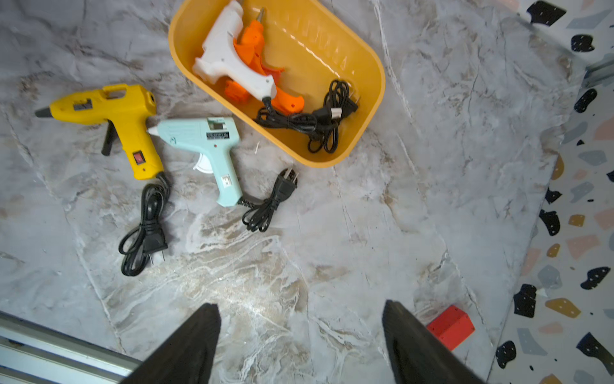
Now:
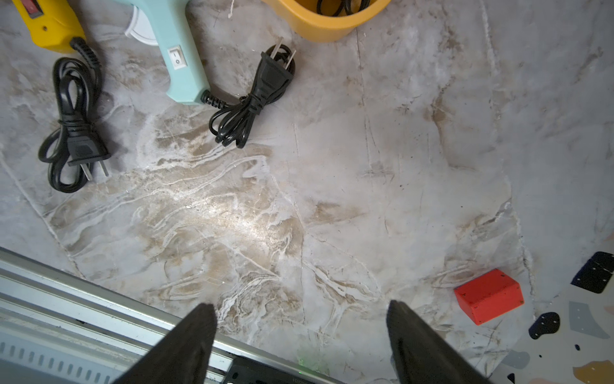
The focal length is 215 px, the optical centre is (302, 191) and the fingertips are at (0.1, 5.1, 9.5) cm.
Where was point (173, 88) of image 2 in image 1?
[221, 199]
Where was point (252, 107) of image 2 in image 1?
[272, 206]
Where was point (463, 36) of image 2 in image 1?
[393, 155]
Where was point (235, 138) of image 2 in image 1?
[260, 226]
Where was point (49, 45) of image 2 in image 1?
[143, 178]
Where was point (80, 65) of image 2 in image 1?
[161, 188]
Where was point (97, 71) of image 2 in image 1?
[168, 189]
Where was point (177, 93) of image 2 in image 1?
[224, 202]
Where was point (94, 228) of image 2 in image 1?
[142, 305]
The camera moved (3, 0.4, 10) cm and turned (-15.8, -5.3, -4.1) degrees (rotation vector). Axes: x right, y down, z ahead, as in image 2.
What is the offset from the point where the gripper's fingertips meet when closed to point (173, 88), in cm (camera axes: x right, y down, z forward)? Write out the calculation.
In image 1: (221, 199)
Lens distortion: small
With the camera's turn undone = (221, 199) rotated by (15.8, 5.3, 4.1) degrees = (243, 134)
Disparity in x = 243 - 173 = 70 px
Pixels from centre = 243 - 302 = -59 px
Depth = (focal length * move right - pixels from centre * move ahead) / disparity = (215 * 3 - (-59) * 10) / 70 = (645 - (-590)) / 70 = 1235 / 70 = 17.6 cm
Right of the camera ~ -10.6 cm
Down from the camera ~ -7.9 cm
From the fingertips = (right, down, depth) - fingertips = (-10.6, -7.9, 17.6) - (0.1, 5.1, 9.5) = (-10.7, -13.0, 8.1) cm
Between the fingers? no
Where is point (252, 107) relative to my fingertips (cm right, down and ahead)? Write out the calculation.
In image 1: (272, 206)
Lens distortion: small
With the camera's turn undone = (272, 206) rotated by (15.8, 5.3, 4.1) degrees = (293, 145)
Disparity in x = 293 - 252 = 41 px
Pixels from centre = 293 - 302 = -9 px
Depth = (focal length * move right - pixels from centre * move ahead) / disparity = (215 * 3 - (-9) * 10) / 41 = (645 - (-90)) / 41 = 735 / 41 = 17.9 cm
Right of the camera ~ -4.2 cm
Down from the camera ~ -6.5 cm
From the fingertips = (right, down, depth) - fingertips = (-4.2, -6.5, 17.9) - (0.1, 5.1, 9.5) = (-4.3, -11.6, 8.4) cm
Between the fingers? no
